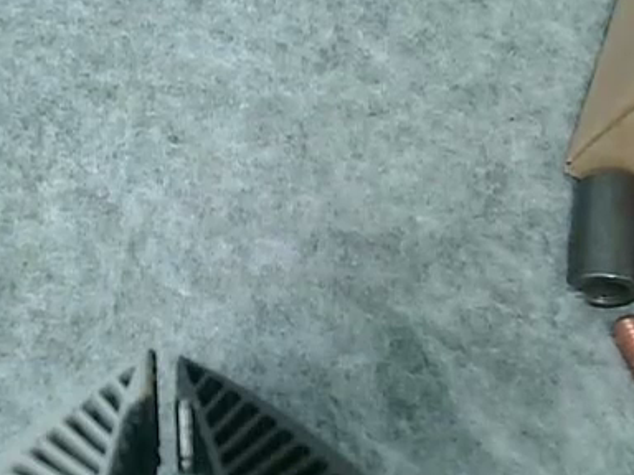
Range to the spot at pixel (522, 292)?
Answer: 20.8 centimetres
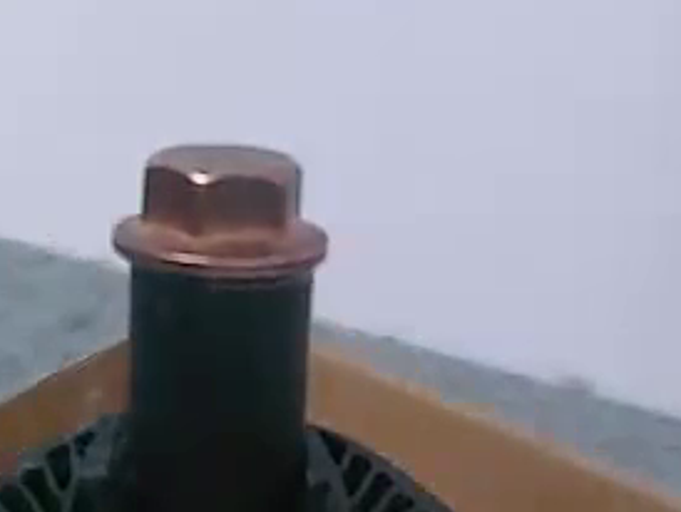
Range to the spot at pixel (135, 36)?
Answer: 44.6 centimetres
